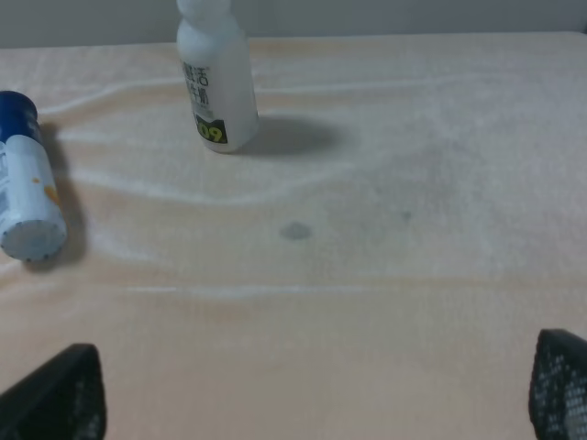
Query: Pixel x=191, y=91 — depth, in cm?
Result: 48.2 cm or so.
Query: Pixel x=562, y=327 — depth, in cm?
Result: 39.6 cm or so.
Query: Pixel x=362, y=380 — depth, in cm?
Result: 37.7 cm or so.
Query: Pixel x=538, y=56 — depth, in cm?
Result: 60.4 cm or so.
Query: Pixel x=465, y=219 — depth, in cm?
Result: 46.2 cm or so.
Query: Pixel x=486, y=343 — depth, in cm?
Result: 39.1 cm or so.
